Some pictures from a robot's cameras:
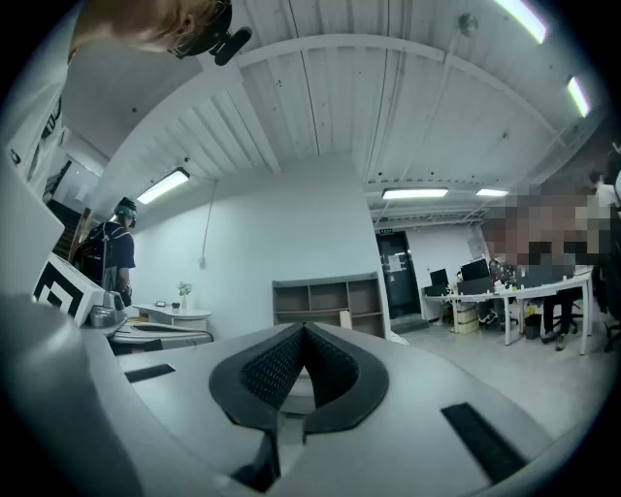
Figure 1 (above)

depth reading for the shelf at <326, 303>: 1.20 m
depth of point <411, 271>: 3.33 m
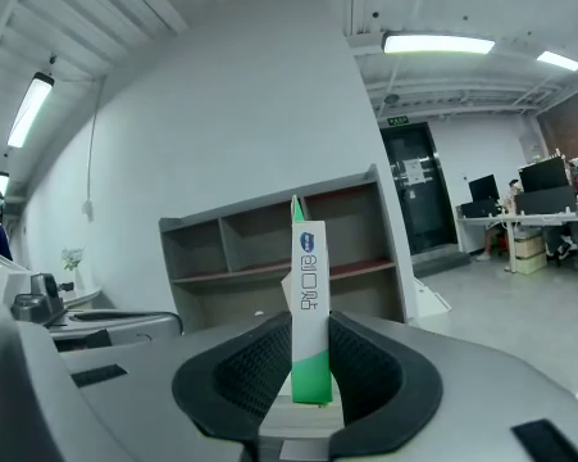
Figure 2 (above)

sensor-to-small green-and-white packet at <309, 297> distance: 0.11 m
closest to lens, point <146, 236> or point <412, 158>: point <146, 236>
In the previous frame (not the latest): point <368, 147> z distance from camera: 1.58 m
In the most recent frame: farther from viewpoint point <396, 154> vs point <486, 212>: point <396, 154>
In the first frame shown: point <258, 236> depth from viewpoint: 1.47 m
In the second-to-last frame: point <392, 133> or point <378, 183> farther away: point <378, 183>
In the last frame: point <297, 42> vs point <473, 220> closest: point <297, 42>
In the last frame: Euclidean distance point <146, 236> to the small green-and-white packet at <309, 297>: 1.12 m
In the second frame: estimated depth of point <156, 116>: 0.90 m
